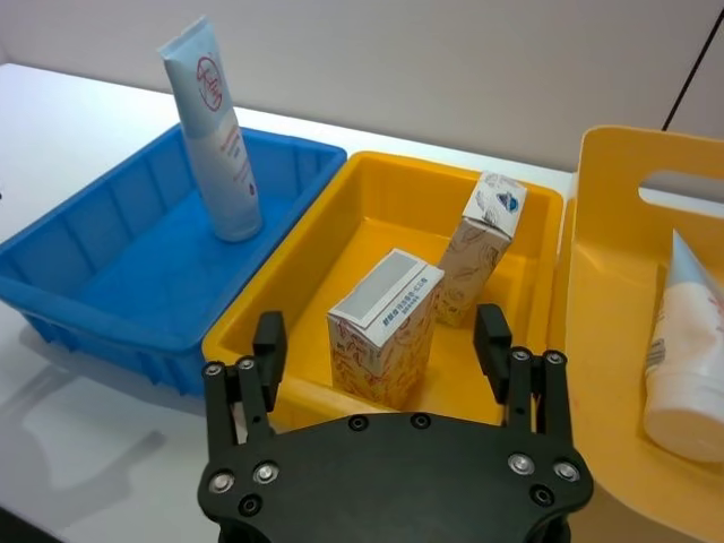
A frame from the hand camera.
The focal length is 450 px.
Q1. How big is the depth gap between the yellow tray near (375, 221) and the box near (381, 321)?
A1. 8.3 inches.

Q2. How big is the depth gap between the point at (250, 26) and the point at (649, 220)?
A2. 5.7 inches.

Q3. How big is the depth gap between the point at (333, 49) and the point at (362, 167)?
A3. 3.9 inches.

